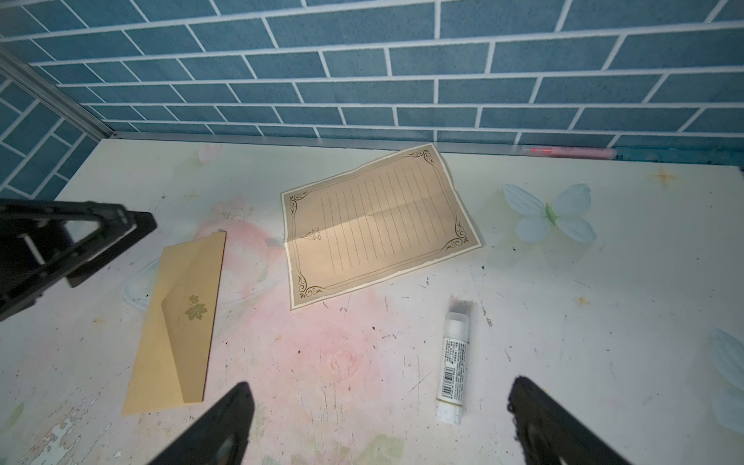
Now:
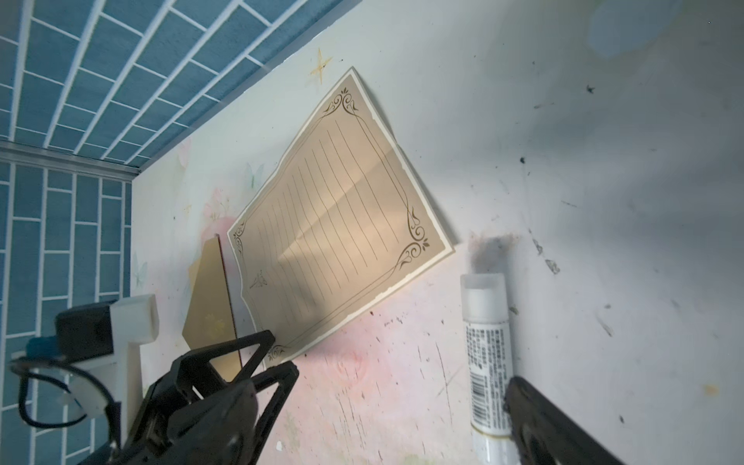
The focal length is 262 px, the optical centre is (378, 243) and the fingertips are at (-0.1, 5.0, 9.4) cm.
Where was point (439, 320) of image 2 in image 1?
[423, 339]
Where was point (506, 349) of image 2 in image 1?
[465, 357]
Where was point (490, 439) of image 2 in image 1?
[450, 405]
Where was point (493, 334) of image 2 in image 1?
[461, 346]
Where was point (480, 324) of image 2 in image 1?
[456, 339]
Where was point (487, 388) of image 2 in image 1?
[454, 375]
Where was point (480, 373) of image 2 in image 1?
[451, 366]
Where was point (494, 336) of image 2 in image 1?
[462, 347]
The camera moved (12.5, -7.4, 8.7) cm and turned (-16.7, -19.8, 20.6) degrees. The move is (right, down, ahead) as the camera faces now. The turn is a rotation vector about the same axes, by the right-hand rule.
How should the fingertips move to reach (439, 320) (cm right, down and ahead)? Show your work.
Same point in image 1: (423, 339)
Lens distortion: small
Corrected for the turn = (423, 339) rotated by (16.7, 19.8, -20.6) degrees = (541, 226)
Parallax in x = 541 - 439 = 102 px
Pixels from centre = 541 - 378 = 163 px
Depth = (focal length * move right - pixels from centre * move ahead) / parallax = (262 * 12.5 - 163 * 8.7) / 102 = (3275 - 1418.1) / 102 = 1856.9 / 102 = 18.2 cm
Right of the camera ~ 4.2 cm
Down from the camera ~ 5.0 cm
From the fingertips = (right, down, depth) - fingertips = (4.2, 5.0, 18.2) - (-0.1, 5.0, 9.4) = (4.3, 0.0, 8.8) cm
If I closed now, would that point be between the fingertips? no
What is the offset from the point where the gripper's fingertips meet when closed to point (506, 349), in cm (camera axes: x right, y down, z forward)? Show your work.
Same point in image 1: (465, 357)
Lens distortion: small
Corrected for the turn = (465, 357) rotated by (16.7, 19.8, -20.6) degrees = (600, 230)
Parallax in y = 230 - 349 = -119 px
Pixels from centre = 230 - 243 = -13 px
Depth = (focal length * move down - pixels from centre * move ahead) / parallax = (262 * (-7.4) - (-13) * 8.7) / (-119) = (-1938.8 - (-113.1)) / (-119) = -1825.7 / (-119) = 15.3 cm
Right of the camera ~ 7.5 cm
Down from the camera ~ 5.8 cm
From the fingertips = (right, down, depth) - fingertips = (7.5, 5.8, 15.3) - (-0.1, 5.0, 9.4) = (7.6, 0.8, 5.9) cm
If I closed now, would that point be between the fingertips? no
